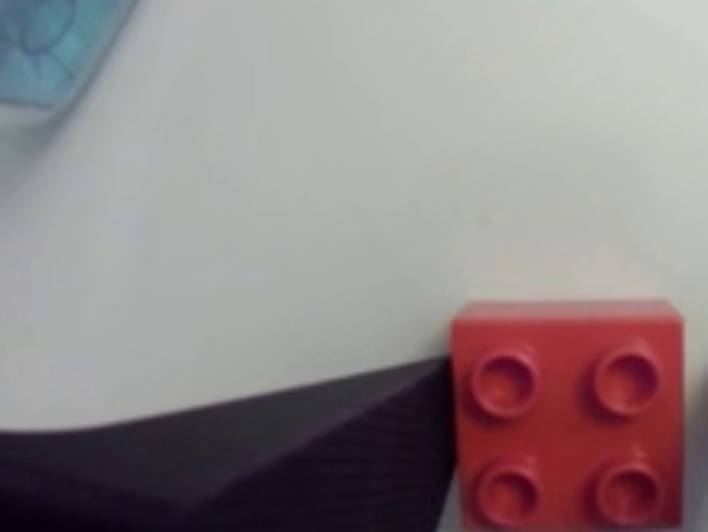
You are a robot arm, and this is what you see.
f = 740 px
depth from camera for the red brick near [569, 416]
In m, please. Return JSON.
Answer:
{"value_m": 0.093}
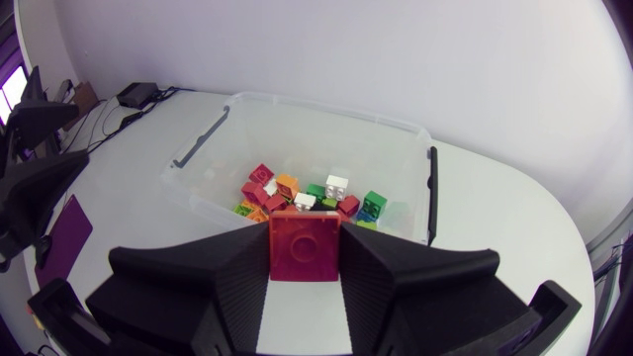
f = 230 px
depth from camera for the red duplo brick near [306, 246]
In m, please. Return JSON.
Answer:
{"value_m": 0.092}
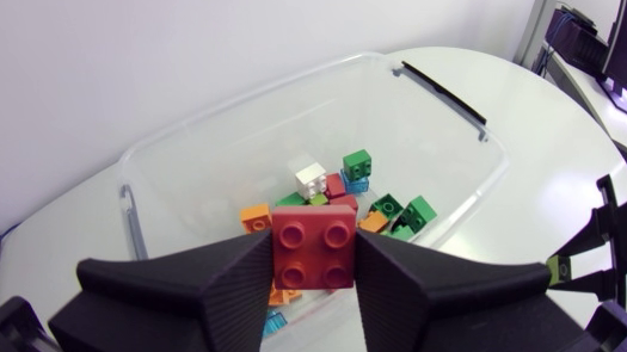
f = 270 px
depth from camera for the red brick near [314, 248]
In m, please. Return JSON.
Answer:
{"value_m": 0.096}
